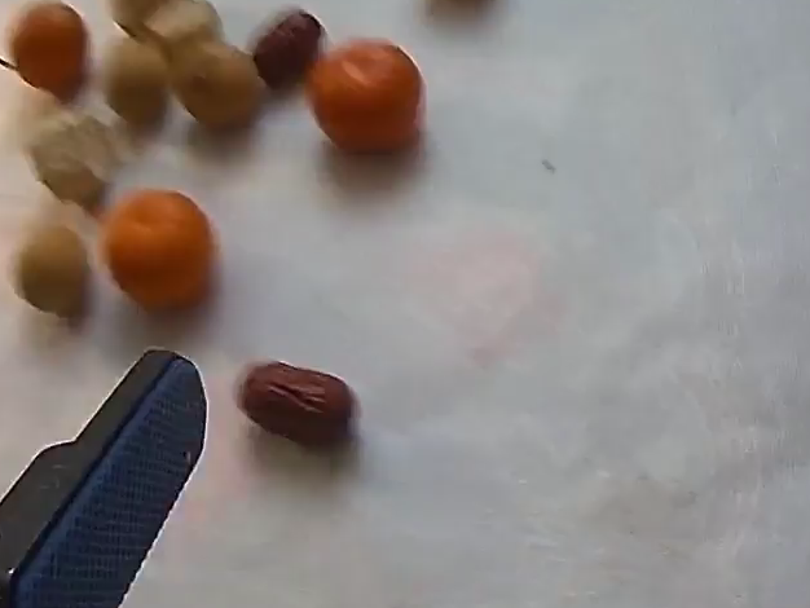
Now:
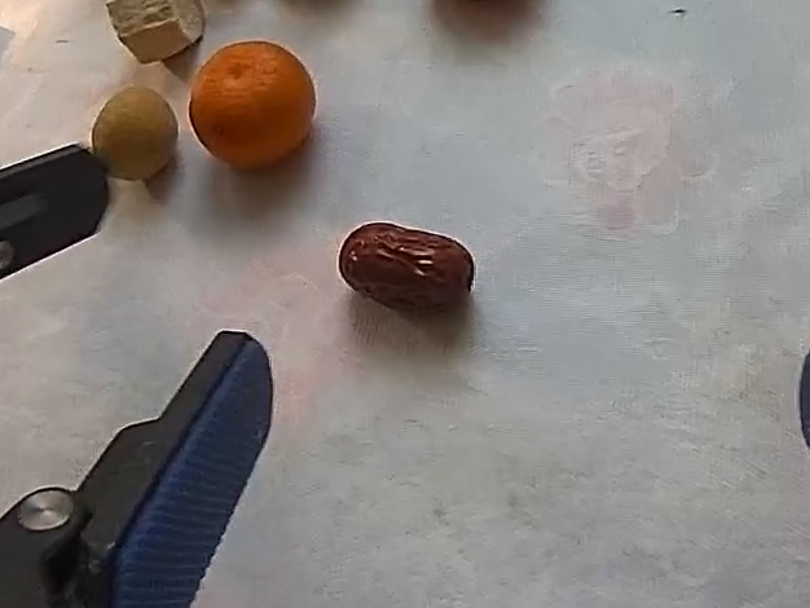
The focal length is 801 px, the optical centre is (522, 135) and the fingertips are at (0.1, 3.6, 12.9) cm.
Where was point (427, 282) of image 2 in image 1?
[316, 417]
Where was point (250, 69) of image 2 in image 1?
[156, 217]
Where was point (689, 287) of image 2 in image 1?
[552, 419]
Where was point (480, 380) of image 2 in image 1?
[364, 503]
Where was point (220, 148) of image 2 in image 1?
[131, 287]
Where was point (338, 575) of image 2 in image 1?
out of view
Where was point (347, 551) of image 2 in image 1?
out of view
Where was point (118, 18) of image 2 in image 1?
[36, 159]
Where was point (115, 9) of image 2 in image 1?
[34, 151]
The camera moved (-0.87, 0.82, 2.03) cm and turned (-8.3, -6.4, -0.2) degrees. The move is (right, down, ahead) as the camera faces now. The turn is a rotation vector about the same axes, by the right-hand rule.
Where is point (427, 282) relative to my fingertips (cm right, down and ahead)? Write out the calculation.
In image 1: (316, 417)
Lens distortion: too large to triangulate
Estimated depth ≈ 16.3 cm
Right of the camera = (x - centre x) × depth / focal length = (427 - 522) × 16.3 / 801 = -1.9 cm
Down from the camera = (y - centre y) × depth / focal length = (282 - 135) × 16.3 / 801 = 3.0 cm
Offset = (right, down, depth) - fingertips = (-1.9, 3.0, 16.3) - (0.1, 3.6, 12.9) = (-2.0, -0.6, 3.4) cm
Between the fingers? no
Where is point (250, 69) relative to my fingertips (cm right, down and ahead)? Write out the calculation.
In image 1: (156, 217)
Lens distortion: too large to triangulate
Estimated depth ≈ 18.5 cm
Right of the camera ≈ -6.6 cm
Down from the camera ≈ -1.6 cm
Offset = (right, down, depth) - fingertips = (-6.6, -1.6, 18.5) - (0.1, 3.6, 12.9) = (-6.7, -5.2, 5.6) cm
Between the fingers? no
